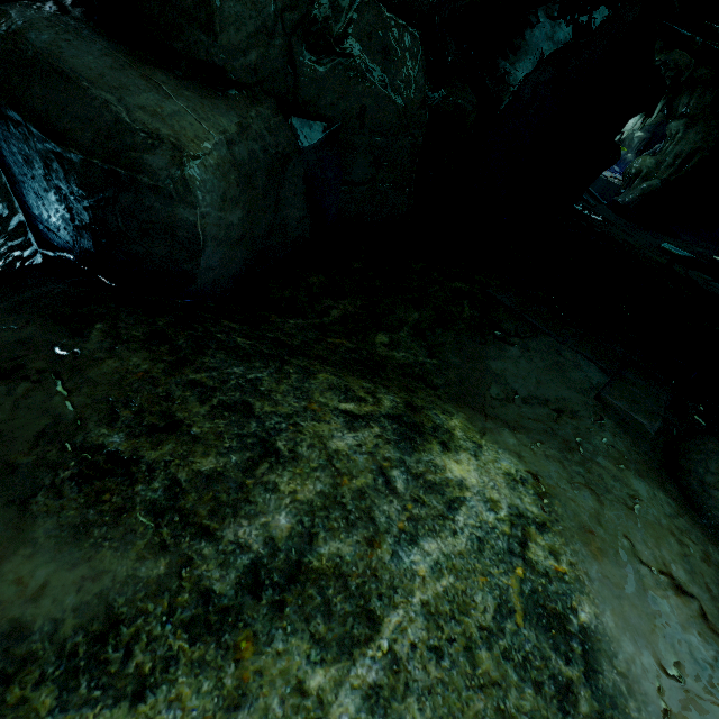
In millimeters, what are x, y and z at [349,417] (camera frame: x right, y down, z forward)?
(-67, 404, 2508)

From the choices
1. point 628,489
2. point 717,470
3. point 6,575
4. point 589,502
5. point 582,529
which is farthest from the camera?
point 717,470

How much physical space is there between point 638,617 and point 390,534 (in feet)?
4.67

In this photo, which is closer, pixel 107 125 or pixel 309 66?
pixel 107 125

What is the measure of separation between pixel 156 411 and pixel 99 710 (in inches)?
52.3

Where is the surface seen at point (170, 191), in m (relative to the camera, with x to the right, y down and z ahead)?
(-1.37, -1.22, 2.60)

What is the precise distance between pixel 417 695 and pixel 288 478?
1.09 meters

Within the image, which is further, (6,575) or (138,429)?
(138,429)

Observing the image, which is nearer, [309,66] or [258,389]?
[258,389]

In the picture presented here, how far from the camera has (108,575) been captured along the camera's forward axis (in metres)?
1.51

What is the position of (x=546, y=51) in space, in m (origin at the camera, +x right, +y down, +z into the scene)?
(3.30, -5.44, 6.34)

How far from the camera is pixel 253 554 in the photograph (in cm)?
169

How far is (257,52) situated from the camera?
125 inches

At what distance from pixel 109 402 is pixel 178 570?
1.12 metres

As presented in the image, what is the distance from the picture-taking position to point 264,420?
2277mm

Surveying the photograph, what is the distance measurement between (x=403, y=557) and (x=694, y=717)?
147 cm

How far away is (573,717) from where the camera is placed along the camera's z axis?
5.04 ft

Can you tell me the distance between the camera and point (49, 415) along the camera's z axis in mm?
2010

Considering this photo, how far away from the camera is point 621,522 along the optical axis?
240 cm

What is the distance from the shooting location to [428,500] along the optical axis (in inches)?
83.7

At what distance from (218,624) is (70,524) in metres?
0.82

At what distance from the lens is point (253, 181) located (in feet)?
10.6

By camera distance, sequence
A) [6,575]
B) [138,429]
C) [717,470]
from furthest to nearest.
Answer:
[717,470] → [138,429] → [6,575]
